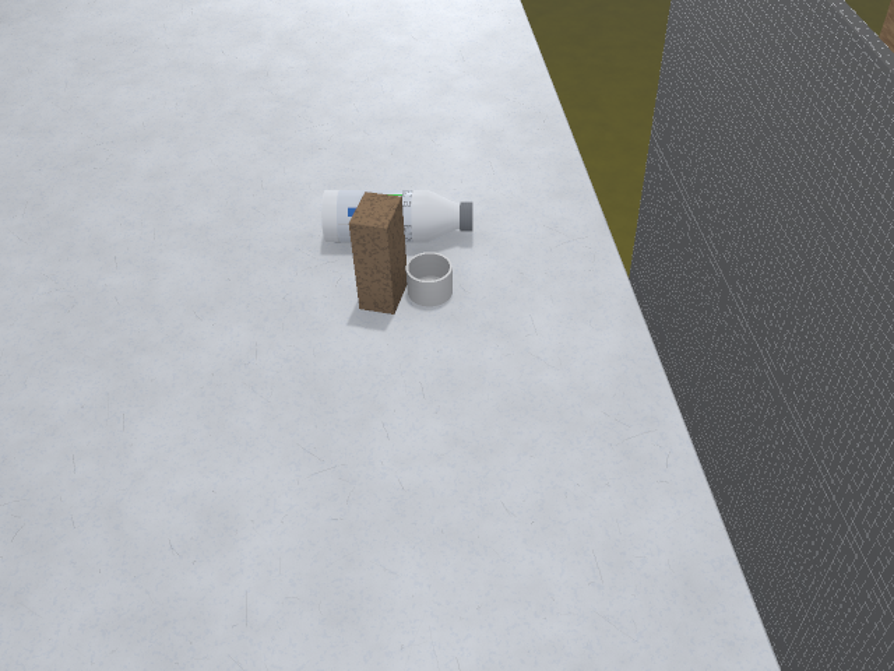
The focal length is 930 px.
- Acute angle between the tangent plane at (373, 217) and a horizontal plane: 0 degrees
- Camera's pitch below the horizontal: 45 degrees
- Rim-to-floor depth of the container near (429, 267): 2.9 centimetres
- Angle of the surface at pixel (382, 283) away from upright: 0 degrees
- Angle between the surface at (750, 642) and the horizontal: 0 degrees
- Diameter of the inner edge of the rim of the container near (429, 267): 4.0 centimetres
